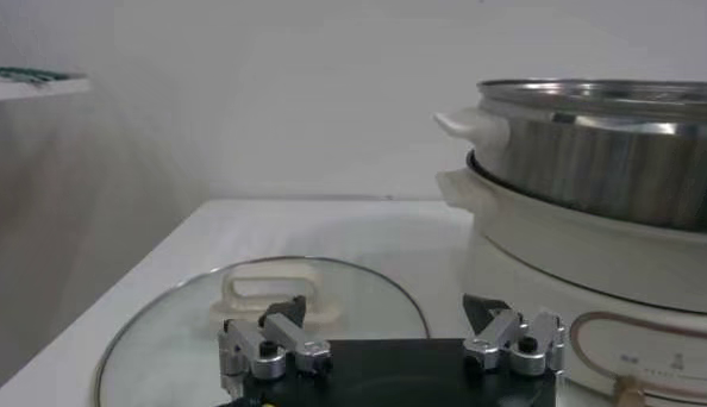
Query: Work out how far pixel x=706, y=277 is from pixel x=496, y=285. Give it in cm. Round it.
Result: 14
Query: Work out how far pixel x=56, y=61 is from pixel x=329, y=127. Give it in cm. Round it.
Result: 45
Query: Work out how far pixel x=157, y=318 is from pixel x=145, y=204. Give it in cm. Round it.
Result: 40
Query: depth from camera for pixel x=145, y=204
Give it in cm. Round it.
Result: 73
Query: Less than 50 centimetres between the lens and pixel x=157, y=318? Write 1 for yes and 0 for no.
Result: 1
